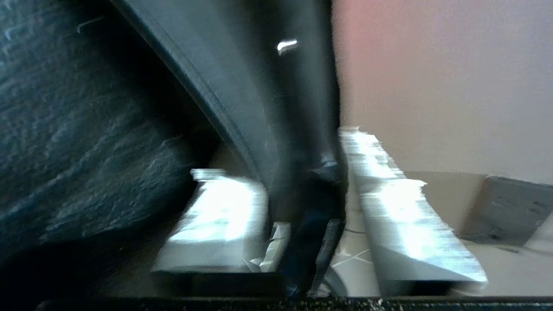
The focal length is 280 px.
Prompt: Q: distance between the spot at (501, 189) and the spot at (447, 72)?
A) 22.1 centimeters
B) 39.3 centimeters
Response: A)

Prompt: what's the real distance the spot at (390, 27) to the spot at (412, 121)
A) 14.9 centimeters
B) 8.8 centimeters
Response: A)

Prompt: Find the distance between the spot at (501, 189) and the camera.
A) 75.8 centimeters
B) 132.7 centimeters
C) 43.3 centimeters
D) 24.8 centimeters
Response: C)

Prompt: Need depth of the spot at (515, 17) from the camera.
A) 20.7 centimeters
B) 29.3 centimeters
Response: B)

Prompt: Say the depth of the spot at (447, 72).
A) 18.1 centimeters
B) 36.1 centimeters
Response: B)

